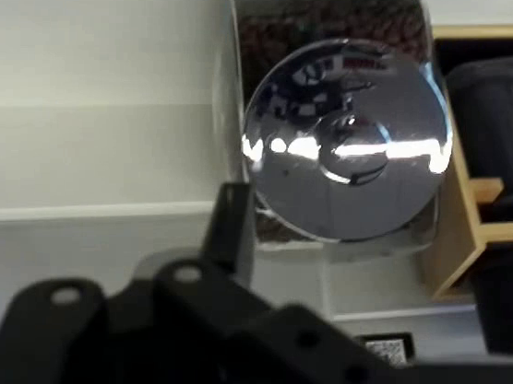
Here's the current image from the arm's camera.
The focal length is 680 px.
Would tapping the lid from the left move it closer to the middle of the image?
no
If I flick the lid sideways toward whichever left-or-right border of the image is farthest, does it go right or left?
left
